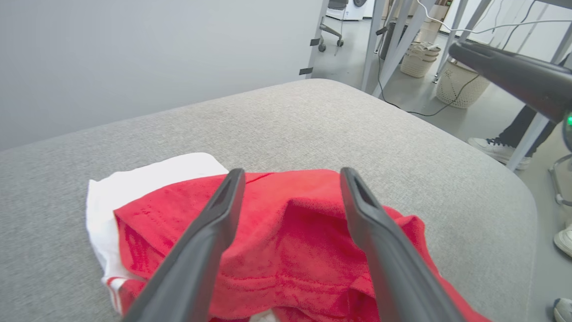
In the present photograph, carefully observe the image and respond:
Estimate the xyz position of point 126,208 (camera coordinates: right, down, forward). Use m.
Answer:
(-0.112, 0.034, 0.167)

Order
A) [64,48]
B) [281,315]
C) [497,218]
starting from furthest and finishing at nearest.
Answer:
1. [64,48]
2. [497,218]
3. [281,315]

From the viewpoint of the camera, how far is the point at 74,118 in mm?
457

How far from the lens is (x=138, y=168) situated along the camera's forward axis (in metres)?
0.229

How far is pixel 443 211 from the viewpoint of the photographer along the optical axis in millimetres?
283

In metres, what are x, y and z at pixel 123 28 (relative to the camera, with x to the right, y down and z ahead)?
(-0.298, -0.244, 0.431)

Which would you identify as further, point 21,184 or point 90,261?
point 21,184

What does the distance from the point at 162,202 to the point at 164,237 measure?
0.028 m

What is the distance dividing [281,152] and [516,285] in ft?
0.910

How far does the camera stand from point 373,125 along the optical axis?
41.7 cm

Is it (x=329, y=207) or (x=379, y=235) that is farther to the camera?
(x=329, y=207)

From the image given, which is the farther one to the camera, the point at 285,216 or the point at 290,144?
the point at 290,144

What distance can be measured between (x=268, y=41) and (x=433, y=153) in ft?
1.671

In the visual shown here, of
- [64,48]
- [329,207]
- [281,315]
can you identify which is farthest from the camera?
[64,48]

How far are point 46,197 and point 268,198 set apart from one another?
0.665 feet

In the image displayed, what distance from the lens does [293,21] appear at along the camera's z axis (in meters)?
0.685

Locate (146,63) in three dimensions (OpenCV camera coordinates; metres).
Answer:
(-0.288, -0.201, 0.492)

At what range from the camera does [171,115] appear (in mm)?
351

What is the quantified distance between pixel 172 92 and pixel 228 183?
1.814 ft

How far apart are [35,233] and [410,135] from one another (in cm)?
48.5

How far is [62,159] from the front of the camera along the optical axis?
0.785 ft

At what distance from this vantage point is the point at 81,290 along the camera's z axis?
0.150 meters

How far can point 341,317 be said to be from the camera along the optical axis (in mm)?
137
